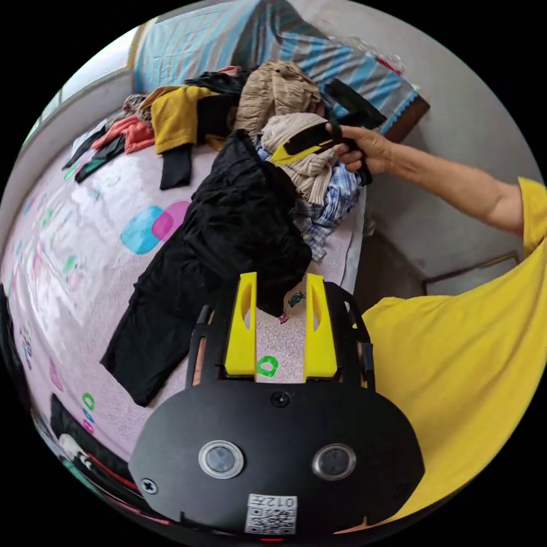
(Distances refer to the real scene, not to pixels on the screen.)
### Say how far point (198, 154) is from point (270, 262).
46.1 cm

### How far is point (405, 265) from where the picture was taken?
151.0 cm

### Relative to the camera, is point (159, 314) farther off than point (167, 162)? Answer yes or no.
no

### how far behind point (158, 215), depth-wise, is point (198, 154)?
9.3 cm

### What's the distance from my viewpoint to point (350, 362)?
6.4 cm

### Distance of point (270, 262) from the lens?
24.7 cm

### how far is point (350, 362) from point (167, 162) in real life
58.9 cm

